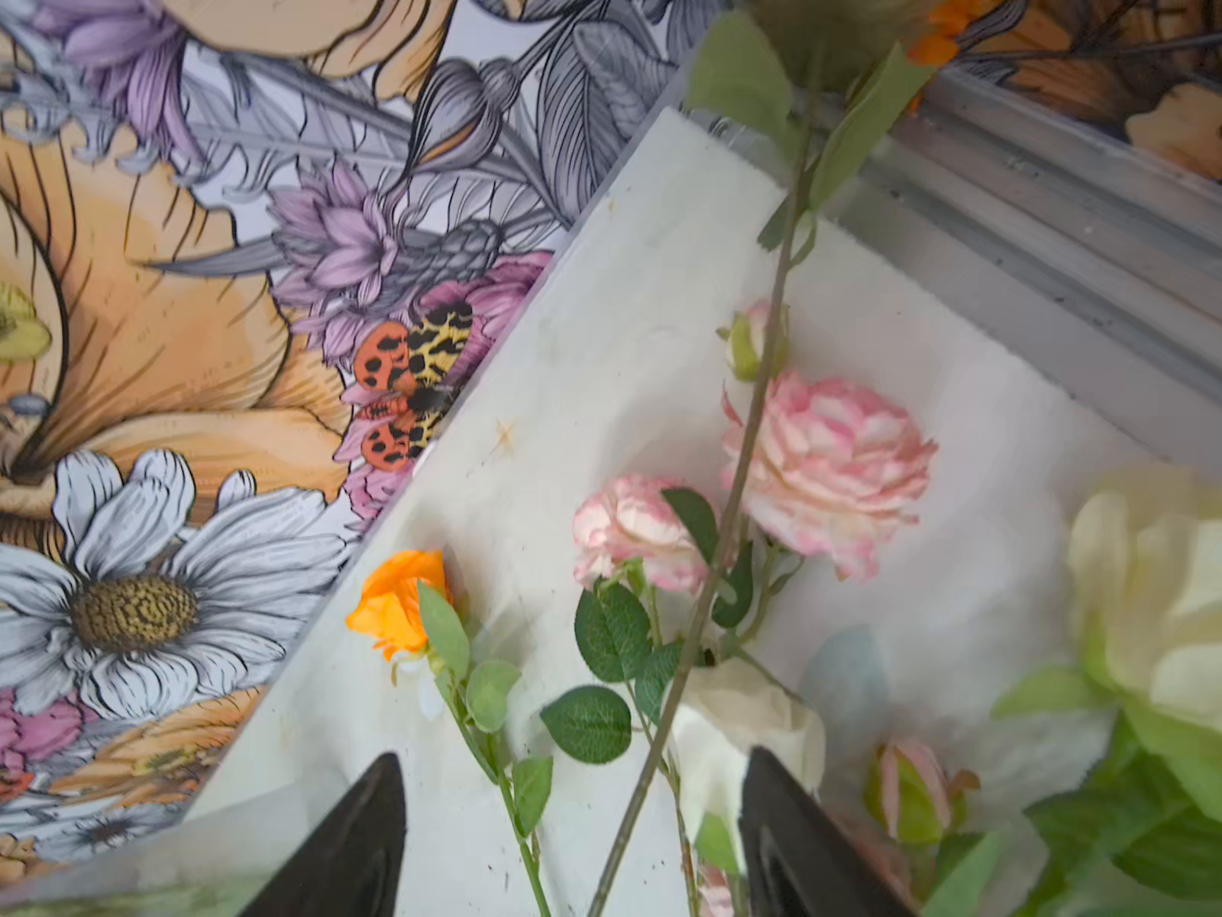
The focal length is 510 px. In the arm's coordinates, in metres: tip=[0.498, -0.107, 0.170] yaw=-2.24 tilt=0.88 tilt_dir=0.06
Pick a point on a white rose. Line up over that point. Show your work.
White rose: pixel (737, 711)
Where the gripper would land: (757, 683)
Gap right in the picture ≈ -0.004 m
Gap up in the picture ≈ -0.007 m
Picture right, in the arm's axes = (cos(yaw), sin(yaw)) = (cos(-2.24), sin(-2.24)) = (-0.620, -0.784)
Picture up, in the arm's axes = (-sin(yaw), cos(yaw)) = (0.784, -0.620)
Move = gap right × picture right + gap up × picture up = -0.004 × (-0.620, -0.784) + (-0.007) × (0.784, -0.620) = (-0.003, 0.007) m
Goal = tip + move = (0.498, -0.107) + (-0.003, 0.007) = (0.495, -0.100) m
Distance to move = √((-0.003)² + 0.007²) = 0.008 m
Lined up before the move (within 0.02 m)? 0.008 < 0.02, so yes
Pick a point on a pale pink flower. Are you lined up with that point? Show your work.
Pale pink flower: pixel (844, 453)
Where the gripper would land: (757, 683)
Gap right in the picture ≈ 0.027 m
Gap up in the picture ≈ 0.069 m
Picture right, in the arm's axes = (cos(yaw), sin(yaw)) = (cos(-2.24), sin(-2.24)) = (-0.620, -0.784)
Picture up, in the arm's axes = (-sin(yaw), cos(yaw)) = (0.784, -0.620)
Move = gap right × picture right + gap up × picture up = 0.027 × (-0.620, -0.784) + 0.069 × (0.784, -0.620) = (0.037, -0.064) m
Goal = tip + move = (0.498, -0.107) + (0.037, -0.064) = (0.535, -0.171) m
Distance to move = √(0.037² + (-0.064)²) = 0.074 m
Lined up (within 0.02 m)? 0.074 ≥ 0.02, so no
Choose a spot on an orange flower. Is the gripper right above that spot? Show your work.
Orange flower: pixel (386, 616)
Where the gripper would land: (757, 683)
Gap right in the picture ≈ -0.247 m
Gap up in the picture ≈ 0.003 m
Picture right, in the arm's axes = (cos(yaw), sin(yaw)) = (cos(-2.24), sin(-2.24)) = (-0.620, -0.784)
Picture up, in the arm's axes = (-sin(yaw), cos(yaw)) = (0.784, -0.620)
Move = gap right × picture right + gap up × picture up = -0.247 × (-0.620, -0.784) + 0.003 × (0.784, -0.620) = (0.155, 0.192) m
Goal = tip + move = (0.498, -0.107) + (0.155, 0.192) = (0.653, 0.085) m
Distance to move = √(0.155² + 0.192²) = 0.247 m
Lined up (within 0.02 m)? 0.247 ≥ 0.02, so no
